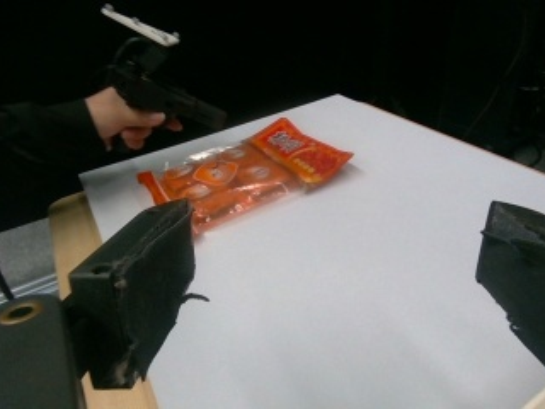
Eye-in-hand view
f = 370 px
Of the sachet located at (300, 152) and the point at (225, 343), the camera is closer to the point at (225, 343).
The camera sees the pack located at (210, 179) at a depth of 48.5 cm.
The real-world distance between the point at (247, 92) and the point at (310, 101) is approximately 32.0 cm.
